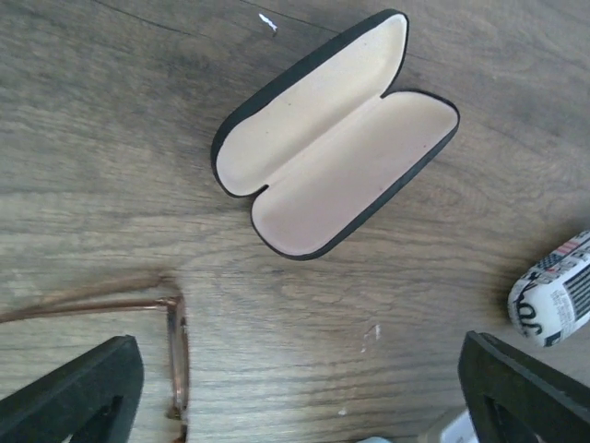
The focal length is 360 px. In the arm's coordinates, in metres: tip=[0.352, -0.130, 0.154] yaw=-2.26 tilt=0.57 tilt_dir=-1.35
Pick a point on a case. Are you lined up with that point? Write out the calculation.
Case: pixel (326, 142)
Spot straight below the gripper: (217, 280)
Error right in the image ≈ 0.073 m
Error up in the image ≈ 0.091 m
Image right, in the arm's axes = (cos(yaw), sin(yaw)) = (cos(-2.26), sin(-2.26)) = (-0.636, -0.772)
Image up, in the arm's axes = (-sin(yaw), cos(yaw)) = (0.772, -0.636)
Move = error right · image right + error up · image up = 0.073 · (-0.636, -0.772) + 0.091 · (0.772, -0.636) = (0.024, -0.114) m
New position = tip + move = (0.352, -0.130) + (0.024, -0.114) = (0.376, -0.244) m
Length of the move = √(0.024² + (-0.114)²) = 0.116 m
Lined up (within 0.02 m)? 0.116 ≥ 0.02, so no
